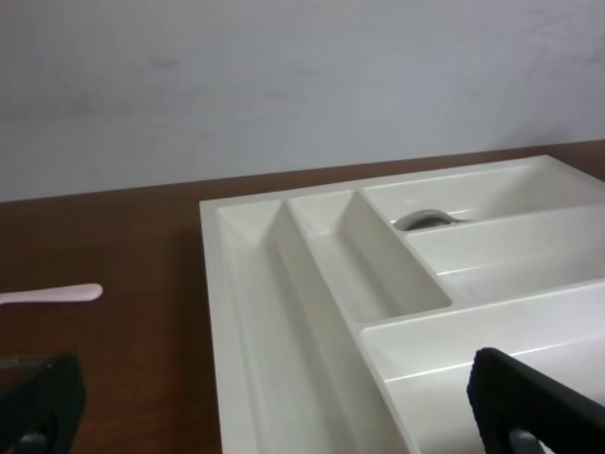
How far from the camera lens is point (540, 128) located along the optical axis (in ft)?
2.250

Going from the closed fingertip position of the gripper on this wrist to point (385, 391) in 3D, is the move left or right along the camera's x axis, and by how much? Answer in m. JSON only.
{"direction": "right", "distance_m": 0.051}

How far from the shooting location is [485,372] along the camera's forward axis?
0.300 feet

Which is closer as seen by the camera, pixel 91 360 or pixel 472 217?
pixel 91 360

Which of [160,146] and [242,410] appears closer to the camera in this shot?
[242,410]

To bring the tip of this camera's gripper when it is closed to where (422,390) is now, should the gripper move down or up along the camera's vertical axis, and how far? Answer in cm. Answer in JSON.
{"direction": "down", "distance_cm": 7.8}

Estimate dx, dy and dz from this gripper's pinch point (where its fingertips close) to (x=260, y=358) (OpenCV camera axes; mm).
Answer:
(-27, 68, 220)

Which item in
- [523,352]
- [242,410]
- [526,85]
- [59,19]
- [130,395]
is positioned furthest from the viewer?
[526,85]

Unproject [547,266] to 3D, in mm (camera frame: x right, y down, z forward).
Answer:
(239, 39, 410)

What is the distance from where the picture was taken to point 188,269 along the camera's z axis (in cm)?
41.6

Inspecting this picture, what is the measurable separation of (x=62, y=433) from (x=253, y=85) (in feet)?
1.749

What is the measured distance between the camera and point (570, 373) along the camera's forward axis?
0.298 meters

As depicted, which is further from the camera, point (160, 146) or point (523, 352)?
point (160, 146)

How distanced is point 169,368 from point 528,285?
0.324m

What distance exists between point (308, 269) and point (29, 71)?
43.6cm

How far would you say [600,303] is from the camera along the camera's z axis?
0.316 meters

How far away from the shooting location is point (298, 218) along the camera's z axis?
41.2cm

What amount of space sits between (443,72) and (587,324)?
418 millimetres

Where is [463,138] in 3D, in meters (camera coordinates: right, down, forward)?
(0.255, -0.142, 0.666)

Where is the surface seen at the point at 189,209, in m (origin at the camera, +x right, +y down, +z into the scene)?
(-0.148, -0.022, 0.529)

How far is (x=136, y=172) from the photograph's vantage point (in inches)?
22.80

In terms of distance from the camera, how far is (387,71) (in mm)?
592

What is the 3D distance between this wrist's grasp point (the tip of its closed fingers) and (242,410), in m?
0.144

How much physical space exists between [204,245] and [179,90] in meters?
0.279

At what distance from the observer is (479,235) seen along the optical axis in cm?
39.5

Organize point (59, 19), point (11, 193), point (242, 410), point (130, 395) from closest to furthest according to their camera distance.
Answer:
1. point (242, 410)
2. point (130, 395)
3. point (59, 19)
4. point (11, 193)

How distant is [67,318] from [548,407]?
38.3cm
